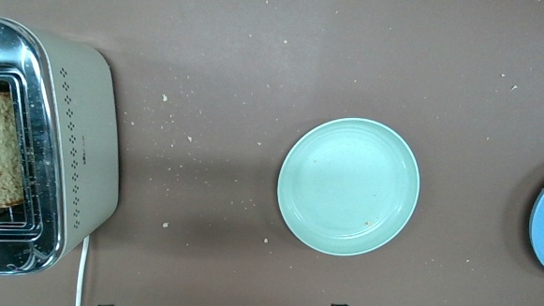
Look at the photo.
Prompt: With the gripper opened to 0.3 meters, will the pale mint-green round plate fit between the fingers?
a. No
b. Yes
Response: b.

Prompt: Figure out whether the pale mint-green round plate or the toaster is nearer the camera.
a. the pale mint-green round plate
b. the toaster
Response: b.

